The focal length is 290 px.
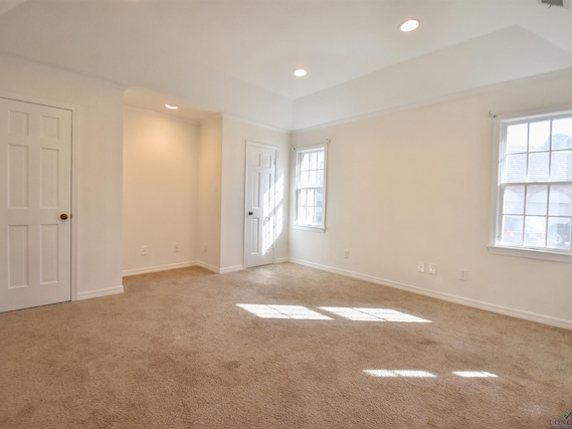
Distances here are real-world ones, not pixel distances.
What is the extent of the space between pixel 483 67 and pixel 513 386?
2981 millimetres

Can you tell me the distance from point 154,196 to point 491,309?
472cm

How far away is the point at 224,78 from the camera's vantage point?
12.8ft

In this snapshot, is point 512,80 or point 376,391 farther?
point 512,80

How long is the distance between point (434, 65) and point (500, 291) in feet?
8.55

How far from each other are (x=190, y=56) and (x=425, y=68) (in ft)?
9.00

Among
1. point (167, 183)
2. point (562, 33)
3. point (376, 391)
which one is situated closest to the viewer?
point (376, 391)

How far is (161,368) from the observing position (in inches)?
78.3

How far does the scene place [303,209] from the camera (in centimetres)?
544

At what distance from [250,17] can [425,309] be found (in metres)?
3.50

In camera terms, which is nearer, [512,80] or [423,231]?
[512,80]

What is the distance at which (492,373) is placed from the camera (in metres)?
2.12

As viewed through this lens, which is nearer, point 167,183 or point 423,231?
point 423,231

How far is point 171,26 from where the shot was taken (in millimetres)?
2818

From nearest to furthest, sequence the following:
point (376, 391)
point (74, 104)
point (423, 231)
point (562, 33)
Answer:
point (376, 391)
point (562, 33)
point (74, 104)
point (423, 231)

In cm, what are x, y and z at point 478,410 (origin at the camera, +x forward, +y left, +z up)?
(173, -110, -112)

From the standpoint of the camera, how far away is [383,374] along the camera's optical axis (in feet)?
6.71

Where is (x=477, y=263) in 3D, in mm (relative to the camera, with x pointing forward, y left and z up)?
(3468, -2187, -566)

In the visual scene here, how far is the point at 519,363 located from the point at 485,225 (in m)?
1.59

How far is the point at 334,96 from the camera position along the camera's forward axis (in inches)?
175

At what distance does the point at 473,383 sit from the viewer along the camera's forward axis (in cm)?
199

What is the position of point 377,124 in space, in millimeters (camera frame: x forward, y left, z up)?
(4321, -1321, 1315)

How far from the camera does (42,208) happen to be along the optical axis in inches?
116
